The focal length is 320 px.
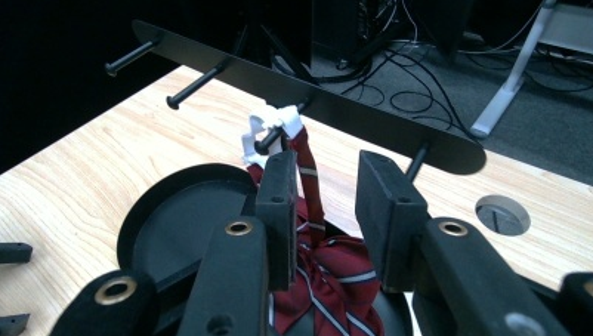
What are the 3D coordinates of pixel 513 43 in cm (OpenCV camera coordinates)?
(109.9, -62.8, 159.4)

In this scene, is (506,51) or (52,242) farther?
(506,51)

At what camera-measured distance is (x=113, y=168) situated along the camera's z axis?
0.43 metres

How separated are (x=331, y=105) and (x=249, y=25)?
1430 mm

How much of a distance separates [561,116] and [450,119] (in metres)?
0.46

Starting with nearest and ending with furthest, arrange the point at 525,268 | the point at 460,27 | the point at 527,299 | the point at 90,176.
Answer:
the point at 527,299 < the point at 525,268 < the point at 90,176 < the point at 460,27

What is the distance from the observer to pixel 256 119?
0.17m

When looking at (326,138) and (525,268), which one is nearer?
(525,268)

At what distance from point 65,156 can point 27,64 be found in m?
0.55

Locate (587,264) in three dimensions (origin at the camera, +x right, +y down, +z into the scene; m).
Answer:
(0.258, 0.085, 0.280)

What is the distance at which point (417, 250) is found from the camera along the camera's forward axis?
7.6 cm

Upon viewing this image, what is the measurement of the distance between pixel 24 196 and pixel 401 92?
1497 millimetres

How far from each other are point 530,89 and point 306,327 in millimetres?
1715

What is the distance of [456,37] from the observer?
134.8 centimetres

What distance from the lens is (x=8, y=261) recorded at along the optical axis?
0.33m

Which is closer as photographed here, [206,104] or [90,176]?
[90,176]

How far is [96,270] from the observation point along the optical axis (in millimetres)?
326

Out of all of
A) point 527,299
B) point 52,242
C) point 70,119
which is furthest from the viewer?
point 70,119

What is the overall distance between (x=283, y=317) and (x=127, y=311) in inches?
9.35

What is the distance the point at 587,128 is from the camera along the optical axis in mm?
1289

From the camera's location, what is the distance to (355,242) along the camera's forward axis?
0.741 ft

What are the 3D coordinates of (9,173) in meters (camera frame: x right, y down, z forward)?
(-0.387, 0.008, 0.437)

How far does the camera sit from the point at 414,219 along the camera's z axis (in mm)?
75
